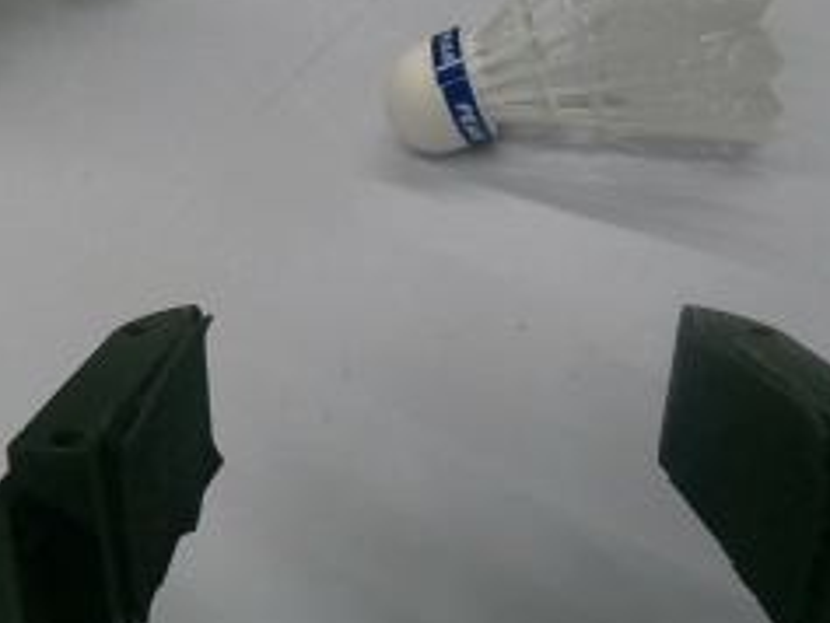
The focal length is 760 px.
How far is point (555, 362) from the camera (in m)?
0.14
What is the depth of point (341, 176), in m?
0.19
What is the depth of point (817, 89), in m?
0.17
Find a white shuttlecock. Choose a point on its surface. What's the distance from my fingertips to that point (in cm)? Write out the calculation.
Where the fingertips would meet: at (437, 383), depth ≈ 11.2 cm
White shuttlecock: at (621, 50), depth ≈ 14.6 cm
Forward = object depth - fingertip depth = 14.6 - 11.2 = 3.4 cm
Right of the fingertips ≈ 3.8 cm
Down from the fingertips ≈ -6.2 cm
Distance = √(forward² + right² + down²) = √(3.4² + 3.8² + (-6.2)²) = 8.0 cm
